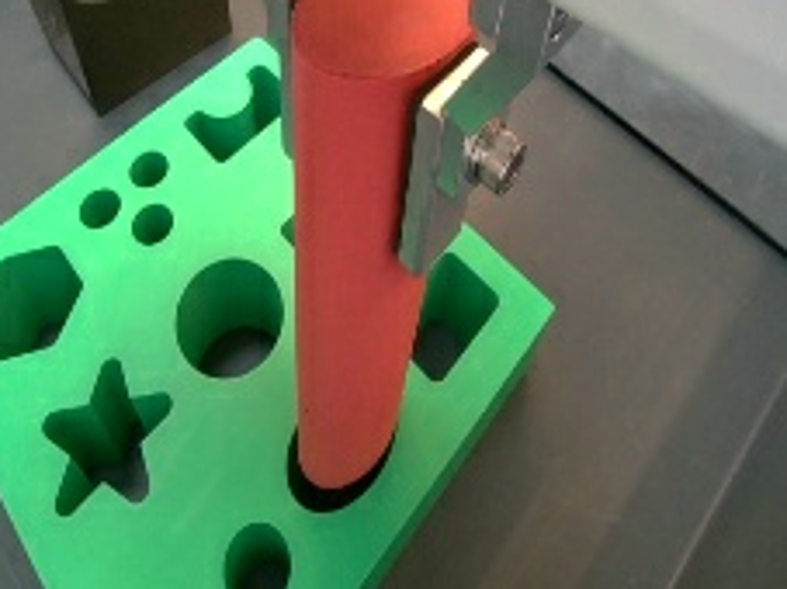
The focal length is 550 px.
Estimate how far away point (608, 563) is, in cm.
26.0
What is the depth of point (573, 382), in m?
0.302
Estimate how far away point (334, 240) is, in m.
0.140
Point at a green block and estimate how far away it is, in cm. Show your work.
Pixel: (81, 344)
Endpoints: (10, 221), (388, 563)
Size in the image = √((388 - 10)² + (563 - 221)²) = 510 px
Actual size ≈ 23.0 cm
Depth = focal length × actual size / size in the image = 550 × 23.0 / 510 = 24.8 cm
